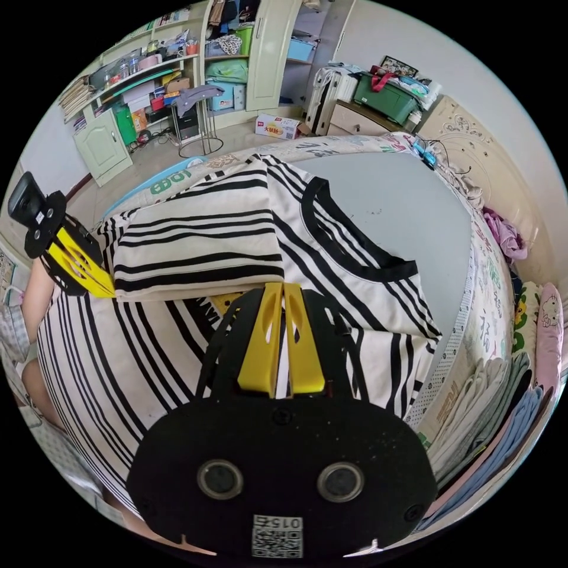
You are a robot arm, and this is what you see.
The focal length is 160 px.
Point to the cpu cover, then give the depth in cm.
no cpu cover visible
So how far is point (394, 197) from the grey mat at (408, 201)? Report lengths in cm.
6.6
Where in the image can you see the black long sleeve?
no black long sleeve visible
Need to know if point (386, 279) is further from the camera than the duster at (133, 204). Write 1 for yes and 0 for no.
not visible
